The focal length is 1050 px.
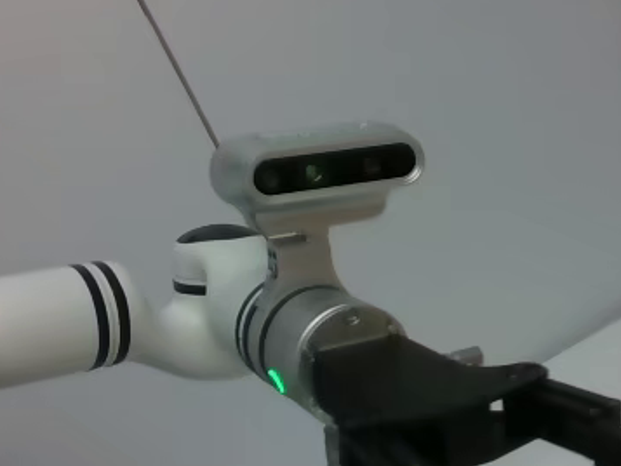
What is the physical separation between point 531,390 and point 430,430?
0.047 m

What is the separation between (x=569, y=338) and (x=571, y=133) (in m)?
0.192

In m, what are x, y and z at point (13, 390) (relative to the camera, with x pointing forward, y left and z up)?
(0.863, 0.235, -0.126)

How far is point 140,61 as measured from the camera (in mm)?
859

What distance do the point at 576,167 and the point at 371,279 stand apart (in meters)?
0.221

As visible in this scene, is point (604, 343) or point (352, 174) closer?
point (352, 174)

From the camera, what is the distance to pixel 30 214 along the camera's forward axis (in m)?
0.848

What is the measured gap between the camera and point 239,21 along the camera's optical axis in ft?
2.878

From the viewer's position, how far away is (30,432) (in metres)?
0.868

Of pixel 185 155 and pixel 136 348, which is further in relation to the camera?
pixel 185 155

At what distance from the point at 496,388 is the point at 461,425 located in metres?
0.022

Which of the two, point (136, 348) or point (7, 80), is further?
point (7, 80)

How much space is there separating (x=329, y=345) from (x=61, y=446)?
1.534 ft

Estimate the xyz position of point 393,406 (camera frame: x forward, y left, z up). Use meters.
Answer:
(0.412, -0.033, -0.068)

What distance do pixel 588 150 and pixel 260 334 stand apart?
548 mm

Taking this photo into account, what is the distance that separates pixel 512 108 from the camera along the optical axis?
941 millimetres

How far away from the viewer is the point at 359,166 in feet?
1.625

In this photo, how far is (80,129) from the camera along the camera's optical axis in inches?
33.55

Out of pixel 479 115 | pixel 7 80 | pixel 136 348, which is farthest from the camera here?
pixel 479 115

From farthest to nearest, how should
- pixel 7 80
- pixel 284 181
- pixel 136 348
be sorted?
pixel 7 80 > pixel 136 348 > pixel 284 181

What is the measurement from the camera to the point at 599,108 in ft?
3.158

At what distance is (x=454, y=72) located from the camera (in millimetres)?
926

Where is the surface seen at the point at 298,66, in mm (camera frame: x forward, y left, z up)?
(892, 10, 139)
